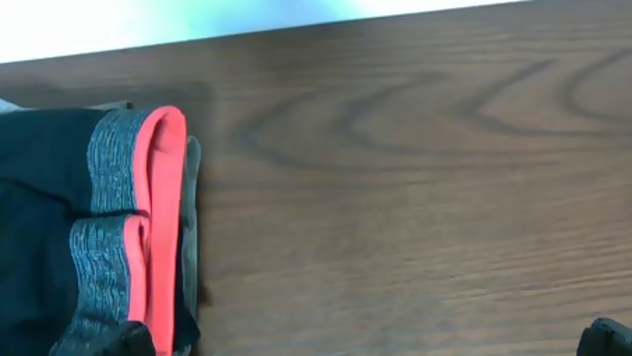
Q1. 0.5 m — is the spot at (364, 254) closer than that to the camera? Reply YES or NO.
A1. YES.

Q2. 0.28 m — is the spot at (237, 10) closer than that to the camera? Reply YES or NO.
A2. NO.

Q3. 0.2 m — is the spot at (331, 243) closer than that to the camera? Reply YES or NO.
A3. NO.

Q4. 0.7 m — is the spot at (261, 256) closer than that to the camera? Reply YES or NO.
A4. YES.

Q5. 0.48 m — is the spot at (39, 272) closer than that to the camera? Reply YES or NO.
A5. YES.

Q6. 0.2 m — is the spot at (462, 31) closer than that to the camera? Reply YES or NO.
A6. NO.

